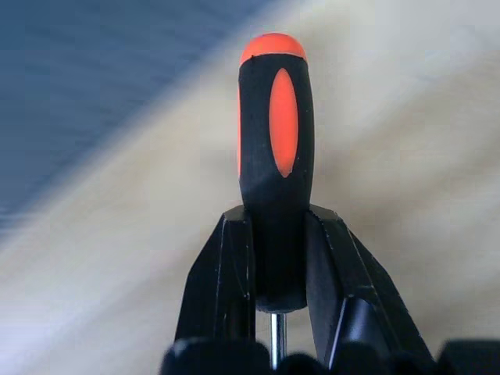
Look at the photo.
width check, the screwdriver handle at (275, 97) vs 0.9 centimeters: is it wider
Reply YES or NO. -> YES
Give me the longest visible dimension of the screwdriver handle at (275, 97). No need to be exact. -> 8 centimeters
